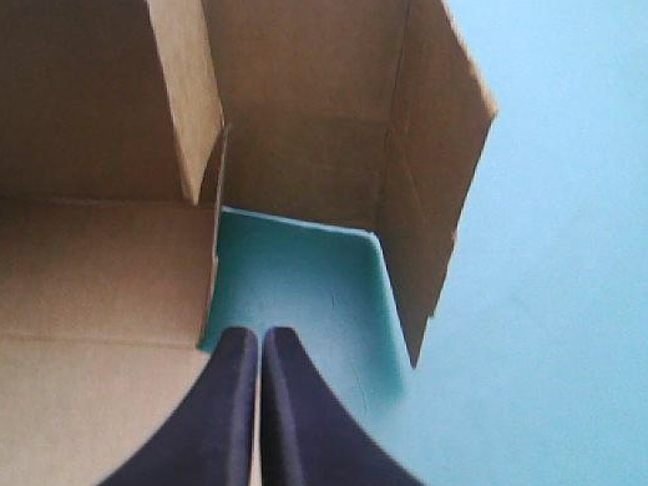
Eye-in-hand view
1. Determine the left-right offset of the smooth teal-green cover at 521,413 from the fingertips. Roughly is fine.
right by 15 centimeters
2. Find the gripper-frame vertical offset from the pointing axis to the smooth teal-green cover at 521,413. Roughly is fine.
down by 15 centimeters
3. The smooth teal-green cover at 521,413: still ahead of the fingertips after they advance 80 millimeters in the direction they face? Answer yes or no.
yes
